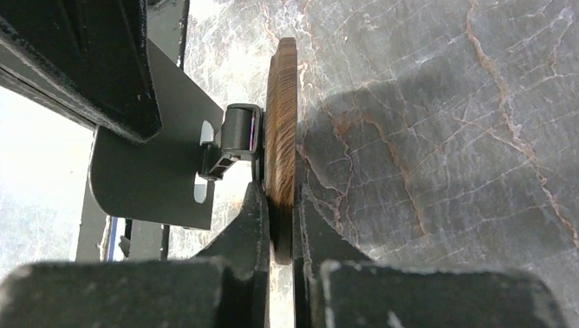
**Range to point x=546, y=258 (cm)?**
13 cm

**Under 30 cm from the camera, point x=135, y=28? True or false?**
true

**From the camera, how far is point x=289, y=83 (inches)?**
5 in

